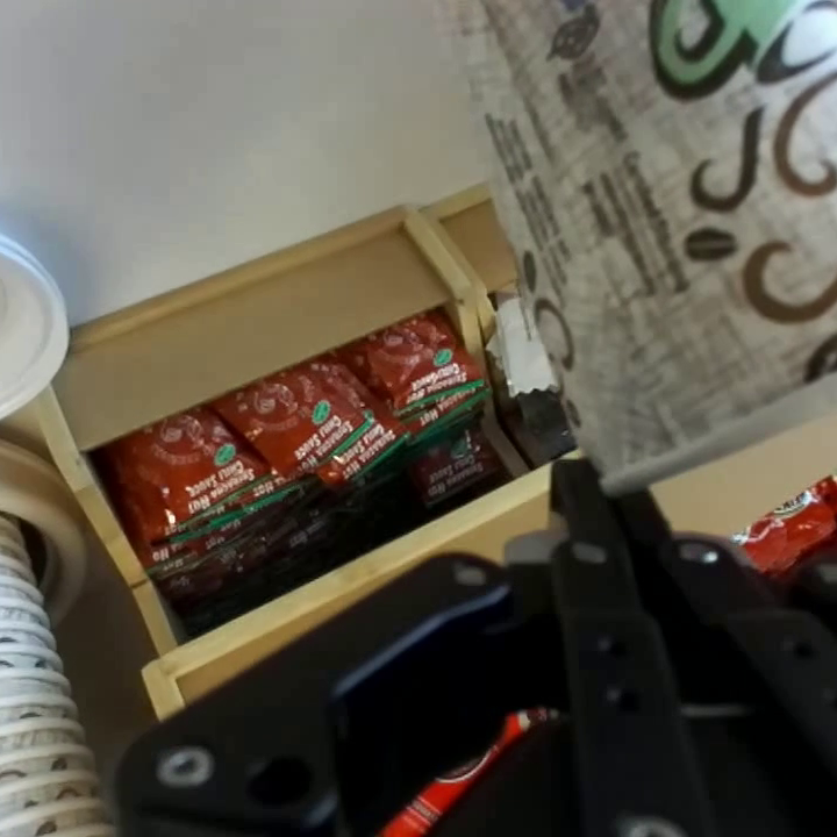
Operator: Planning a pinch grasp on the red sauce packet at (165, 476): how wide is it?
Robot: 52 mm.
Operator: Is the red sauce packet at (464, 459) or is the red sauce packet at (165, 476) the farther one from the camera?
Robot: The red sauce packet at (464, 459).
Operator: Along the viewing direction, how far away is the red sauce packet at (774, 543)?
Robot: 334 mm.
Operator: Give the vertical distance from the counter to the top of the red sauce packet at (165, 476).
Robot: 78 mm.
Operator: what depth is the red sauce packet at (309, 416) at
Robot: 316 mm.
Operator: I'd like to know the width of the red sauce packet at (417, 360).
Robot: 40 mm.
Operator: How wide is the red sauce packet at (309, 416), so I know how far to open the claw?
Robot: 50 mm.
